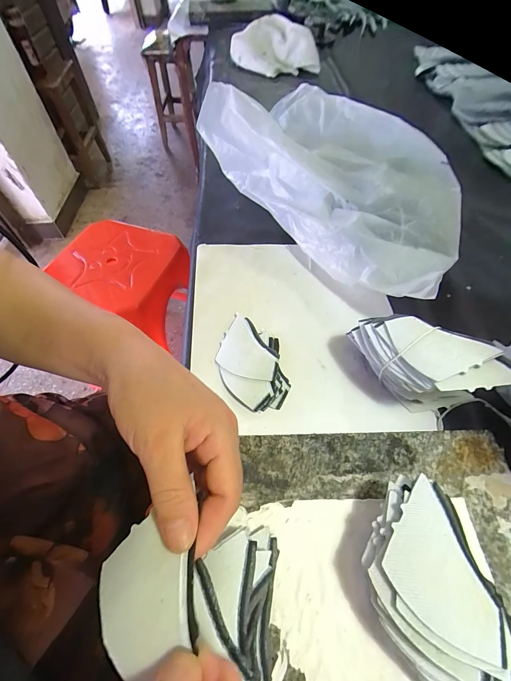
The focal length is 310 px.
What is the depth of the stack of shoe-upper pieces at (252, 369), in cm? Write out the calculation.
Endpoints: (219, 344), (289, 391)
Physical size ≈ 9.6 cm
Size in pixels = √((289 - 219)² + (391 - 344)²) = 84 px
Depth = focal length × physical size / size in pixels = 310 × 9.6 / 84 = 35.4 cm
